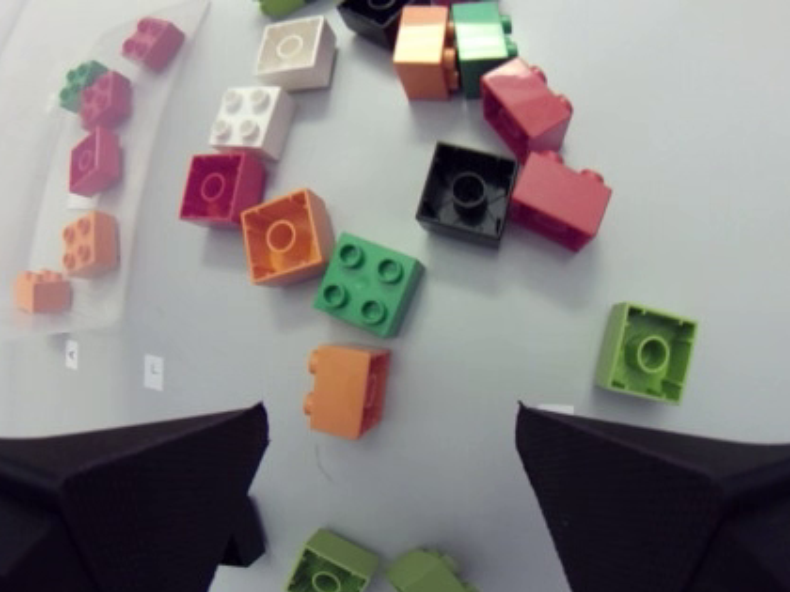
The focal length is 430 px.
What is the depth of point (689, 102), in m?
0.147
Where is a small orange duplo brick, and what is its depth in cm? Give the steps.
Position in the image: (343, 403)
Edge pixels: (340, 435), (351, 346)
Size in the image = √((351 - 340)² + (435 - 346)²) = 90 px
True size ≈ 3.2 cm
Depth = focal length · true size / size in the image = 430 · 3.2 / 90 = 15.3 cm
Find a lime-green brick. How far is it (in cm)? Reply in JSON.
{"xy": [647, 335], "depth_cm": 13.1}
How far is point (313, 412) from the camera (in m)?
0.147
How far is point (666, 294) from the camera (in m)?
0.149
